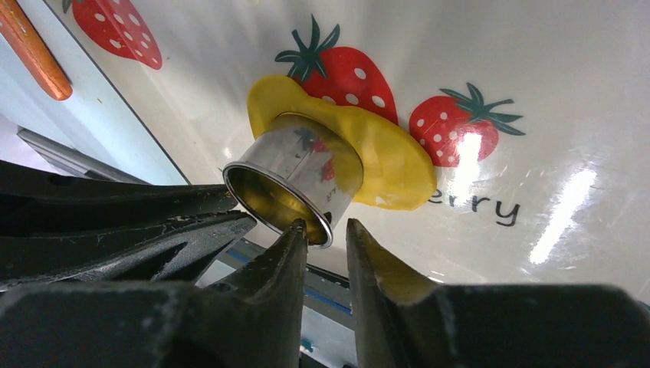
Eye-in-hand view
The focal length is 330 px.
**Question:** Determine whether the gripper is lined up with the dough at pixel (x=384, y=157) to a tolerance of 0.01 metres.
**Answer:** nope

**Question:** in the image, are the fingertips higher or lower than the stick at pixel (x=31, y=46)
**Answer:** In the image, the fingertips appear lower than the stick at pixel (x=31, y=46).

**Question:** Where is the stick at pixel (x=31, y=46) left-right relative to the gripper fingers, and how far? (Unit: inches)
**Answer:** Around 8.7 inches left.

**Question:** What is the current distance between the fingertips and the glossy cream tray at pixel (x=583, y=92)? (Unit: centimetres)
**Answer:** Roughly 10.2 centimetres.

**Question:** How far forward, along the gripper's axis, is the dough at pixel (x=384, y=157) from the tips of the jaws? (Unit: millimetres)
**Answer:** That'd be 20 millimetres.

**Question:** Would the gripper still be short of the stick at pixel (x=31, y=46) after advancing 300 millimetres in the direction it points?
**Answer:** nope

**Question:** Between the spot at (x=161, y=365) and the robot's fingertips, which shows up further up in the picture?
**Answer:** In the picture, the robot's fingertips appear further up.

